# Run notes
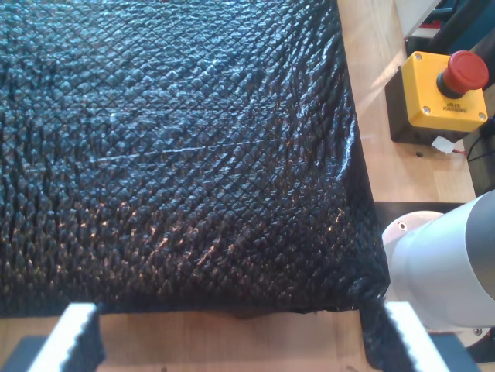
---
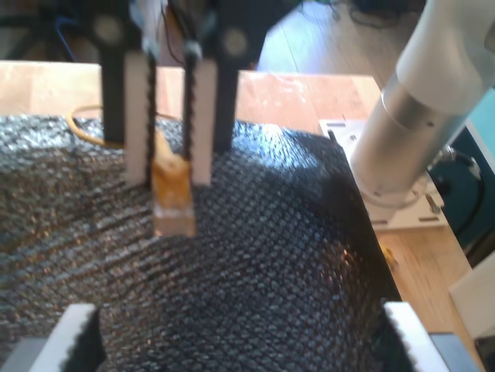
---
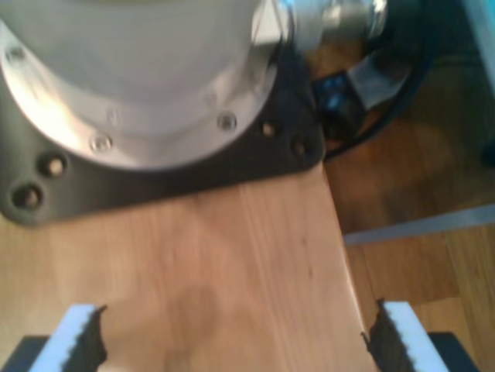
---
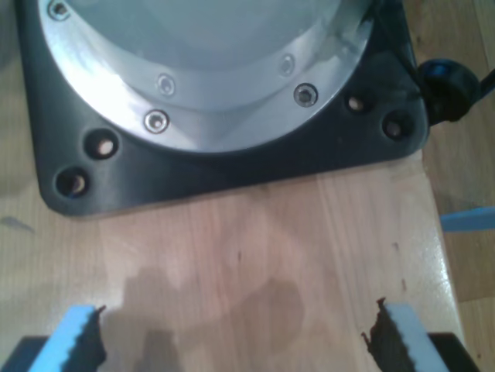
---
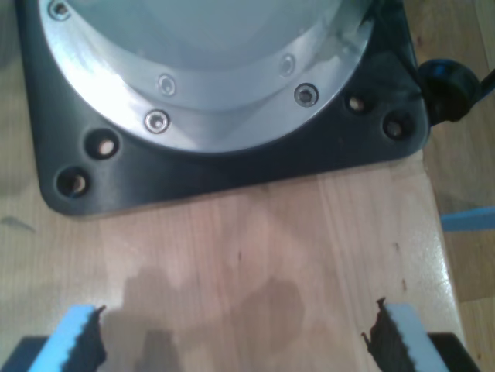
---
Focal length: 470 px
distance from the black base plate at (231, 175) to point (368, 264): 2.5 in
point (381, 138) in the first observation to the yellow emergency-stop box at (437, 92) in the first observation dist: 2.7 in
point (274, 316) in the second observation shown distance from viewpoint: 15.8 in
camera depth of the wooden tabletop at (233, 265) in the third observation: 8.4 in
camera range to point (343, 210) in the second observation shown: 19.3 in
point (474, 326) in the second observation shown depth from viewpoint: 20.3 in
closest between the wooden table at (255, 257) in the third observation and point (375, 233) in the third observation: the wooden table at (255, 257) in the third observation
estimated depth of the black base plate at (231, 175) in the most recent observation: 6.5 in
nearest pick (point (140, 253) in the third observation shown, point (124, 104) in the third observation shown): point (124, 104) in the third observation shown
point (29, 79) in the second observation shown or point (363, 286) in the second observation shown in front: point (363, 286) in the second observation shown
